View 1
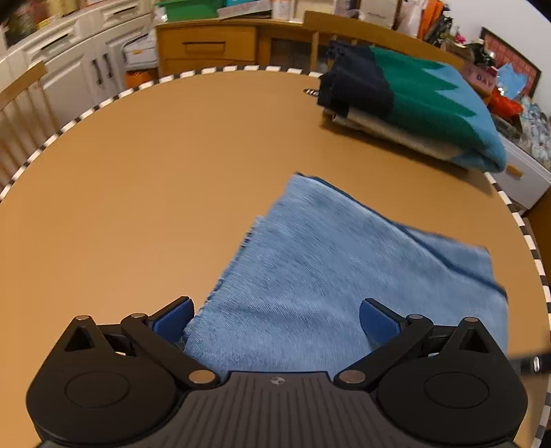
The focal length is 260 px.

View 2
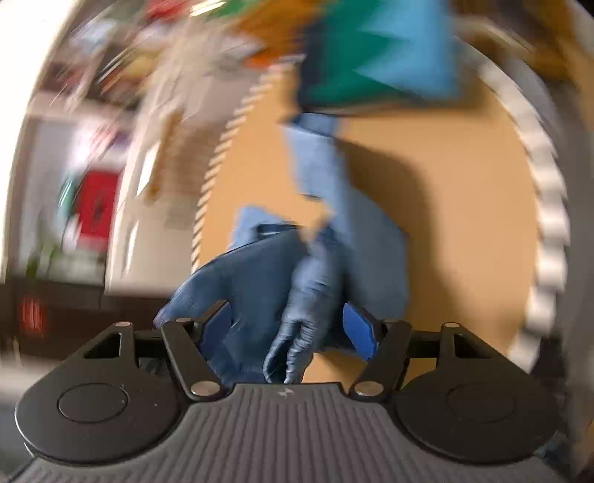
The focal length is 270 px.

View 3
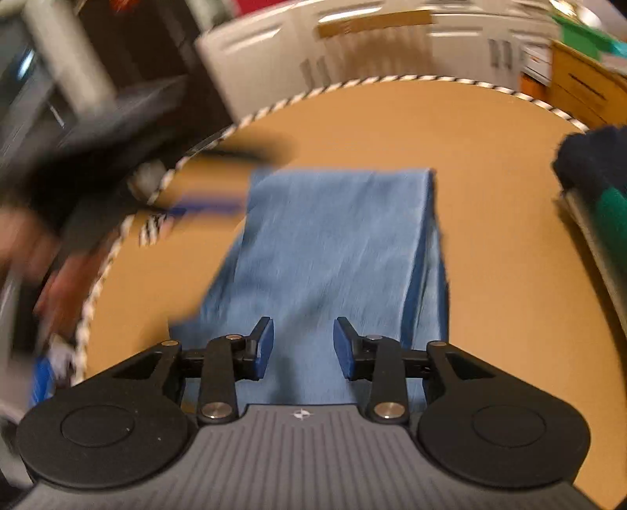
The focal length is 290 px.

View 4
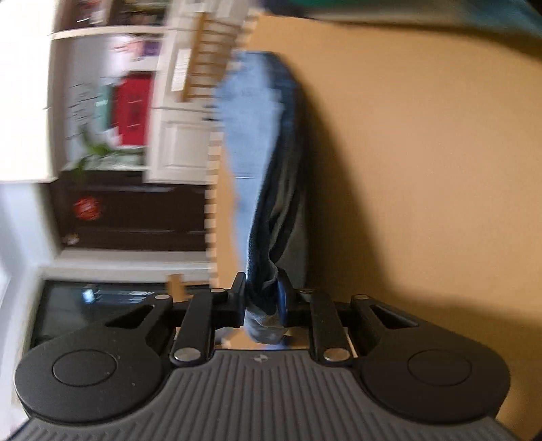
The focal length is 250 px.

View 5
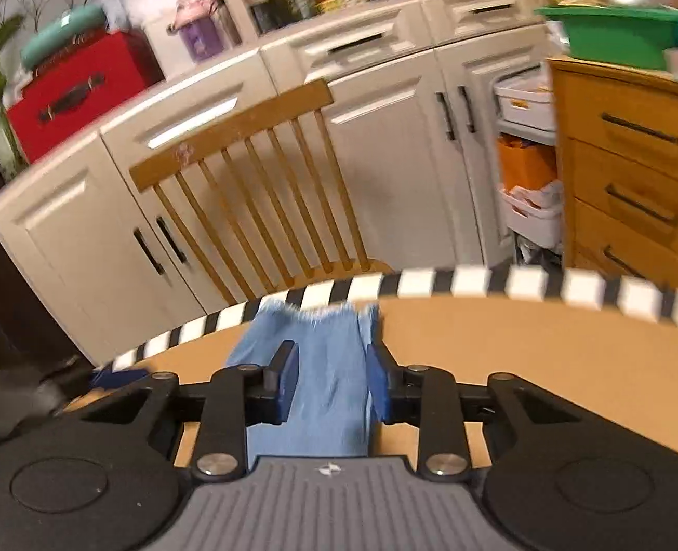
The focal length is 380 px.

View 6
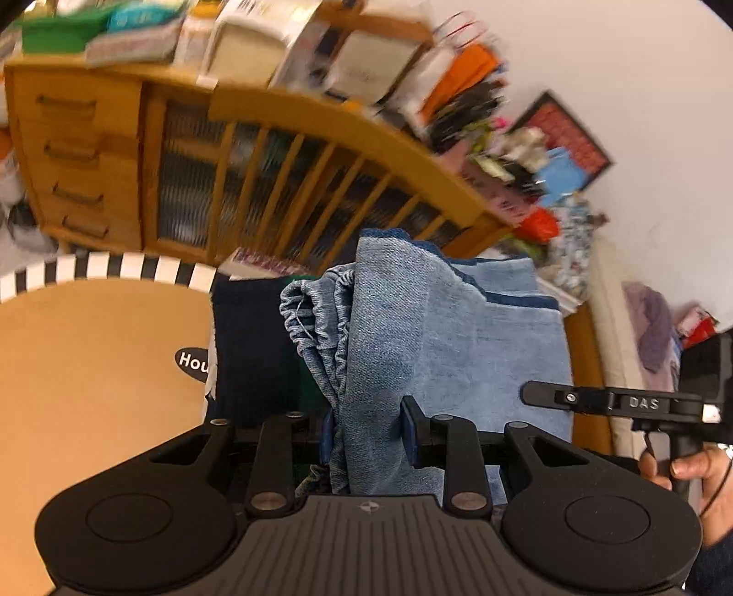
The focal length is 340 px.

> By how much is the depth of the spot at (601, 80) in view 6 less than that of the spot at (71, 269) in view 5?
25.6cm.
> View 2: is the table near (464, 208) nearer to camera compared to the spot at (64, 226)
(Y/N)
Y.
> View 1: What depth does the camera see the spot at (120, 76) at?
~80.7cm.
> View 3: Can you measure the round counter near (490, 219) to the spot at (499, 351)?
~13.0cm.
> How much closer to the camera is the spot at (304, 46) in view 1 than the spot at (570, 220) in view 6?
22.2cm.
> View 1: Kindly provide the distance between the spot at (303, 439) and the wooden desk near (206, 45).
~99.3cm.
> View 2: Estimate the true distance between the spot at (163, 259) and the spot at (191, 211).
~30.0cm.
